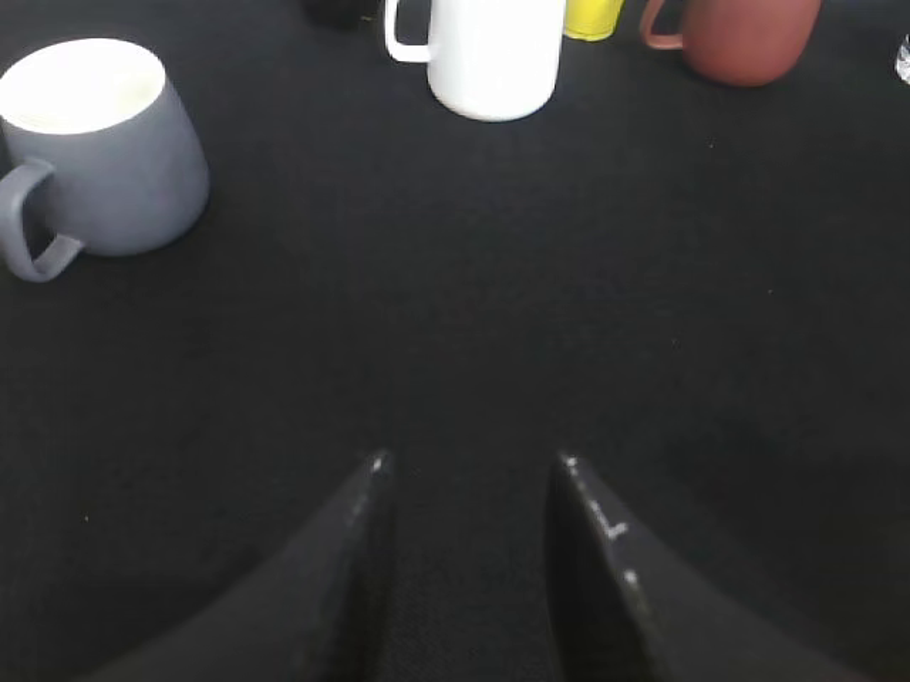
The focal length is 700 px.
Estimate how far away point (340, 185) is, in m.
0.414
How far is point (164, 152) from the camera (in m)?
0.335
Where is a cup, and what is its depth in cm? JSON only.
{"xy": [491, 56], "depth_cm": 43.4}
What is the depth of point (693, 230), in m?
0.401
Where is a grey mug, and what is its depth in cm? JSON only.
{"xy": [100, 134], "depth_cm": 30.8}
